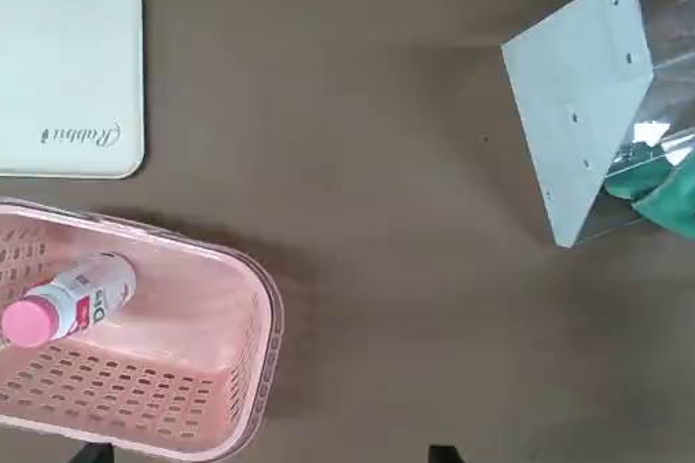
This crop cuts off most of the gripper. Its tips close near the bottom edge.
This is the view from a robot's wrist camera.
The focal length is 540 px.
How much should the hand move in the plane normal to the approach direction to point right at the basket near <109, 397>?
Left: 19.5 cm; down: 11.7 cm.
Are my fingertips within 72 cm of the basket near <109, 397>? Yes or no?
Yes.
